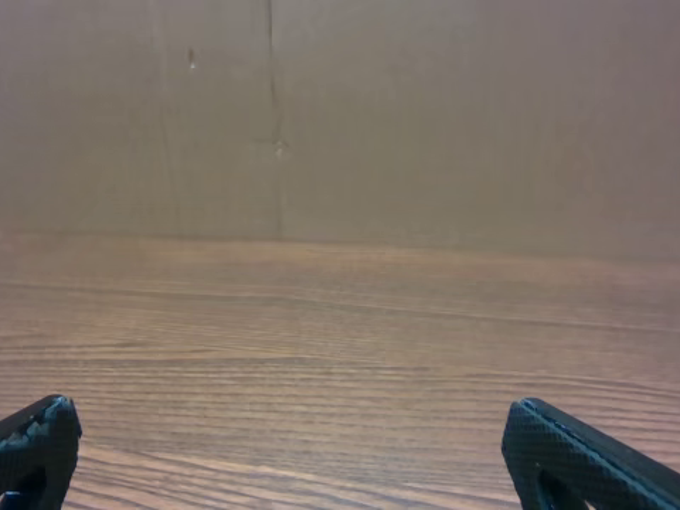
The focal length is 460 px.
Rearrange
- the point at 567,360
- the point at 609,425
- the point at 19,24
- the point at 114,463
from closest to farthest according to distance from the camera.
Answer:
the point at 114,463 < the point at 609,425 < the point at 567,360 < the point at 19,24

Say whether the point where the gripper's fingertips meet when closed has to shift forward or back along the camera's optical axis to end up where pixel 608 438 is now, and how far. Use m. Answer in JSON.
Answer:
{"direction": "back", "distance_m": 0.017}

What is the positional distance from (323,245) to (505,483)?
38.8 cm

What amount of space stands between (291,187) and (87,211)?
31.0 cm

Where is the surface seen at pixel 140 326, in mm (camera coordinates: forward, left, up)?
(445, 201, -72)

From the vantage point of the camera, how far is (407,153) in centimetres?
58.0

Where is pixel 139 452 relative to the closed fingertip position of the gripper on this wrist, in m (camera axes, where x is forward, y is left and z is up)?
(0.213, 0.130, -0.104)

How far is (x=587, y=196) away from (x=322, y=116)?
13.30 inches

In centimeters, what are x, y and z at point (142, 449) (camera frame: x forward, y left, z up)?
(31.0, 13.9, -13.8)

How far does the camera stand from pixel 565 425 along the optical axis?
81mm

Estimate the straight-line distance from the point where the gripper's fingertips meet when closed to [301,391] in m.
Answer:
0.290

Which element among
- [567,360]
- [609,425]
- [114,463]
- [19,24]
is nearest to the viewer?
[114,463]

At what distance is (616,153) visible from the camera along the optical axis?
0.568 metres

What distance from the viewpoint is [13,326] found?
0.433 m

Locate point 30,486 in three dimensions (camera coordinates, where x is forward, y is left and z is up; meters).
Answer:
(0.076, 0.055, -0.042)

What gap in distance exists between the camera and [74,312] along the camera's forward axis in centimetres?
46.2

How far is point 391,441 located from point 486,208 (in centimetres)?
36.6

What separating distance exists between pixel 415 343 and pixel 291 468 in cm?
17.9

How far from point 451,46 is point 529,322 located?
12.16 inches

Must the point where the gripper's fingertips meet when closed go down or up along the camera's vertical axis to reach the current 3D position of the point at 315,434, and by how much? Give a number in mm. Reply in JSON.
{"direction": "down", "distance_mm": 96}

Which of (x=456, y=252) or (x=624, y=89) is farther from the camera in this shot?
(x=456, y=252)

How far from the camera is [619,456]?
2.81 inches

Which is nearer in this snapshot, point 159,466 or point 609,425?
point 159,466

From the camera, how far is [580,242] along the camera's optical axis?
0.620 metres

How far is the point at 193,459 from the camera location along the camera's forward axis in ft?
1.004

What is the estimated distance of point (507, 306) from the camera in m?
0.507
